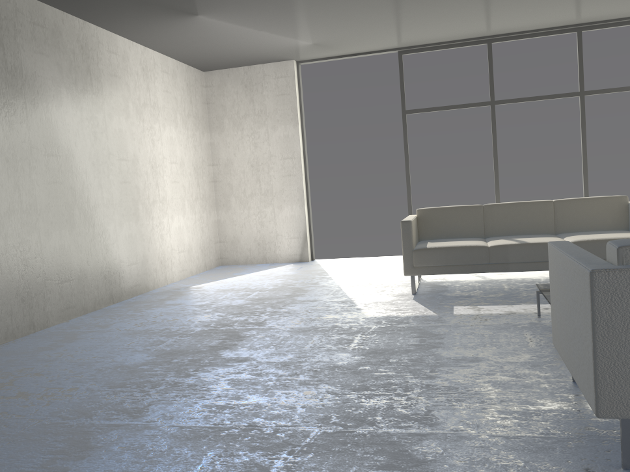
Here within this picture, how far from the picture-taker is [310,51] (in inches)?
263

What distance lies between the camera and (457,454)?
6.11 feet

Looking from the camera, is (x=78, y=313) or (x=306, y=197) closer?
(x=78, y=313)

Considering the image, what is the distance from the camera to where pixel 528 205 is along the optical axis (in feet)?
16.0

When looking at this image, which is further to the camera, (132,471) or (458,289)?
(458,289)

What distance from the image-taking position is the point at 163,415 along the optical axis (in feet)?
7.85

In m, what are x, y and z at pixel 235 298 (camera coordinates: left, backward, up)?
(0.69, -5.01, -0.54)

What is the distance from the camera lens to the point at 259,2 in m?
4.87

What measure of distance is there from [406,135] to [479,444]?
5429 millimetres

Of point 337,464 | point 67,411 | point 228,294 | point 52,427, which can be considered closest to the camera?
point 337,464

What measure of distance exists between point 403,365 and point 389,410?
0.57 metres

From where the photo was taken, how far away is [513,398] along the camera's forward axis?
2297 mm

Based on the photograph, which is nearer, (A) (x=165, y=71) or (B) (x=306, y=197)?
(A) (x=165, y=71)

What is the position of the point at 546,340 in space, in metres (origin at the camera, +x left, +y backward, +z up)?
(-1.22, -3.05, -0.55)

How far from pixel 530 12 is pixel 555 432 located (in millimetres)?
4983

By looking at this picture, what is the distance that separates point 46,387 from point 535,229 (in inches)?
152

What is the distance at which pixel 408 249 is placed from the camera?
4.56 m

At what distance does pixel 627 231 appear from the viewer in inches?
178

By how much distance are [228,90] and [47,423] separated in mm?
5546

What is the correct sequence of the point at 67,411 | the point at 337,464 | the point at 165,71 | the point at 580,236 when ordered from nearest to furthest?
1. the point at 337,464
2. the point at 67,411
3. the point at 580,236
4. the point at 165,71

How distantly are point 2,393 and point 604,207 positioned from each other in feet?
14.6

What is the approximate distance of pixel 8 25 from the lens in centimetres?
412

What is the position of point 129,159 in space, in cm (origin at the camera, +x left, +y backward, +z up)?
(179, -556, 74)
